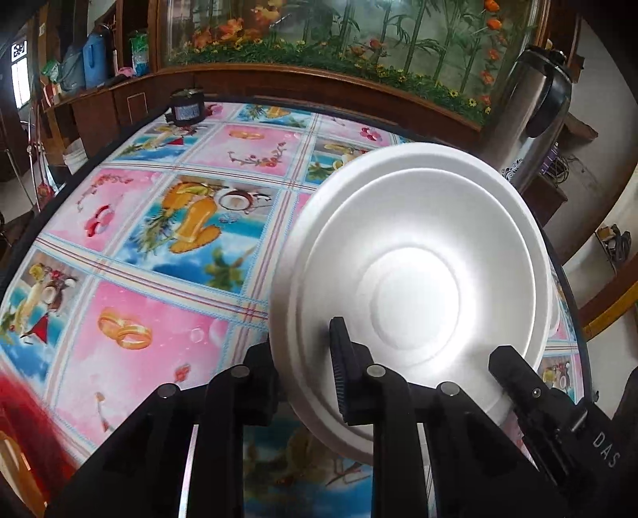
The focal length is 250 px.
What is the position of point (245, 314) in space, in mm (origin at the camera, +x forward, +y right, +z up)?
(164, -43, -37)

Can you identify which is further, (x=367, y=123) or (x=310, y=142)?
(x=367, y=123)

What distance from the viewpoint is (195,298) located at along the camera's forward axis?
0.540 feet

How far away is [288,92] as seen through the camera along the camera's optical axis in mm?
901

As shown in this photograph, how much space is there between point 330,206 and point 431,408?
9.0 cm

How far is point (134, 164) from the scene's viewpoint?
0.253 metres

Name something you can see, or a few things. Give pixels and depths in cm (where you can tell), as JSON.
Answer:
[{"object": "bright window", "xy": [19, 79]}, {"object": "table", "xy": [167, 223], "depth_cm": 20.2}]

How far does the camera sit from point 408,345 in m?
0.132

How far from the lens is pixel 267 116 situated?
1.202 ft

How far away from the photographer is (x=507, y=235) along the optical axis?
0.352 ft

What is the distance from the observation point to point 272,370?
0.271 ft

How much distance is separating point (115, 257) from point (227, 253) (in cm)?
10.9

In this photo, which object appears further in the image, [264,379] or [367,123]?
[367,123]

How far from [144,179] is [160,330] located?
19.3 cm

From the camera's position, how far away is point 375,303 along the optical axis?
13.6 cm

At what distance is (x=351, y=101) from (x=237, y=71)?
0.529 metres

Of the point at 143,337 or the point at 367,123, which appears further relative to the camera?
the point at 367,123

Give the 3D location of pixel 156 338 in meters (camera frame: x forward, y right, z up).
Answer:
(0.141, -0.103, -0.053)
